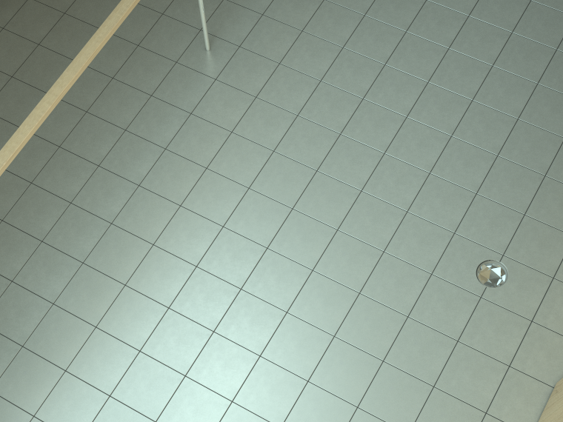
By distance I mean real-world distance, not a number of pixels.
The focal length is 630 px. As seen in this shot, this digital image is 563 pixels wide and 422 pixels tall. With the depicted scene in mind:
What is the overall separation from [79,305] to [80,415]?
71 centimetres

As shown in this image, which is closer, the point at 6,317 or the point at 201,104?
the point at 6,317

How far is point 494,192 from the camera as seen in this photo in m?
4.22

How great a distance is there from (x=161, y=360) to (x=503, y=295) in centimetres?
208

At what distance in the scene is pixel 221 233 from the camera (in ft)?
13.5

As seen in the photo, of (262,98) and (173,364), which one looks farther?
(262,98)

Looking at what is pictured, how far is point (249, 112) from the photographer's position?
182 inches

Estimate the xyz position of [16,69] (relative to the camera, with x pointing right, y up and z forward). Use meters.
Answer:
(-1.87, 0.95, 4.88)

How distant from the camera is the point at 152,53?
4919 mm

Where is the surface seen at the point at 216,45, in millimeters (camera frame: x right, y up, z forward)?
(-461, 1106, 4943)

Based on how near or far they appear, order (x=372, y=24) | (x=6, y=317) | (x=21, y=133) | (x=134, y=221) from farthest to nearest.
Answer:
1. (x=372, y=24)
2. (x=134, y=221)
3. (x=6, y=317)
4. (x=21, y=133)

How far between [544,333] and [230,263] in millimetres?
1919

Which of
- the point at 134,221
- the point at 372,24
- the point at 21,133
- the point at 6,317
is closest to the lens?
the point at 21,133

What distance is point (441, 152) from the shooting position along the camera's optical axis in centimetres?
440

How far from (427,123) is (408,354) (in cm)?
165

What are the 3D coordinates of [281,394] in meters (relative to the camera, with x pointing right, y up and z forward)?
(0.00, -1.02, 3.50)

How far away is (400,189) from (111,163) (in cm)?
190

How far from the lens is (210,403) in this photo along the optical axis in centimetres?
348

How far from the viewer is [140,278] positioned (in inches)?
155

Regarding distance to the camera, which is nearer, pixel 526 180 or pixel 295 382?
pixel 295 382

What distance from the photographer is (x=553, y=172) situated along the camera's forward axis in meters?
4.30

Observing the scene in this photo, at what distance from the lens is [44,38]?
5029mm

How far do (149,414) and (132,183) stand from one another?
158cm
